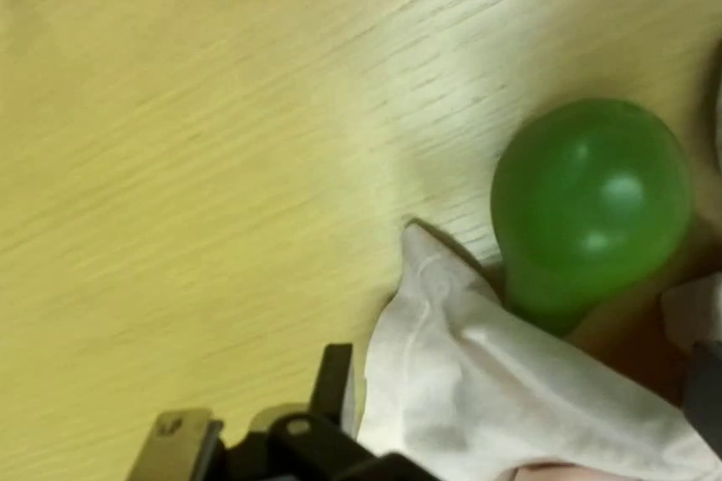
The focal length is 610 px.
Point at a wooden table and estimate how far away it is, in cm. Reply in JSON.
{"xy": [132, 210], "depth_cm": 28.6}
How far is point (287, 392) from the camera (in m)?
0.31
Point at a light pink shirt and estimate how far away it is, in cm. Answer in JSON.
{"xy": [465, 376], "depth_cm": 24.8}
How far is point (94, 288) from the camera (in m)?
0.30
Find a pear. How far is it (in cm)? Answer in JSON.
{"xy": [592, 201], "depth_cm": 18.9}
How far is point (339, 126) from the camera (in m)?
0.26
